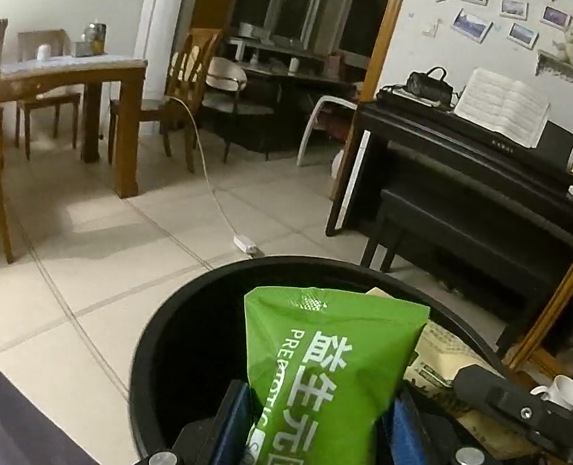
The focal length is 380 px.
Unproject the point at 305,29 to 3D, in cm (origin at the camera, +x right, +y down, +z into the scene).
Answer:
(19.1, -261.7, 436.7)

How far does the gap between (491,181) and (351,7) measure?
4.170 metres

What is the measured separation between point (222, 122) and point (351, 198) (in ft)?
4.279

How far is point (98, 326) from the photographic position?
3.684ft

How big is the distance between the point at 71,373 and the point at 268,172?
206.3 centimetres

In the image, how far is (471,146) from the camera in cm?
142.4

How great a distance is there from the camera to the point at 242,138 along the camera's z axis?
3096mm

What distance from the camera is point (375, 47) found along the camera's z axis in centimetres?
207.0

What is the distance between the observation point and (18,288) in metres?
1.171

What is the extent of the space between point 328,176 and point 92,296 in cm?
213.6

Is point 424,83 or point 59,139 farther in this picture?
point 59,139

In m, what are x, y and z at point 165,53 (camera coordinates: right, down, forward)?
(-1.033, -1.560, 2.877)

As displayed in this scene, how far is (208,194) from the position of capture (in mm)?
2214

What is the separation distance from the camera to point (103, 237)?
159.6cm

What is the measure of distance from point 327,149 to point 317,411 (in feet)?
11.753

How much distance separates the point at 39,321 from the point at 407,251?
173.7 centimetres

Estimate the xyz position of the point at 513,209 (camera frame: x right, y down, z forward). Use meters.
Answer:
(1.006, -0.139, 1.484)

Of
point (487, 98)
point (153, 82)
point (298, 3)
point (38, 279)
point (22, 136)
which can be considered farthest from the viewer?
point (298, 3)

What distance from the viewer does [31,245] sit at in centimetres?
142.2

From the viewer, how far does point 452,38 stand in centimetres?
173.6

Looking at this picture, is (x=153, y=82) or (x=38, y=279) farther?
(x=153, y=82)

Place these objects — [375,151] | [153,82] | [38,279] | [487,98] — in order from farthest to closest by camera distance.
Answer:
[153,82], [375,151], [487,98], [38,279]

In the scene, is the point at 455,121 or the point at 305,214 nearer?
the point at 455,121
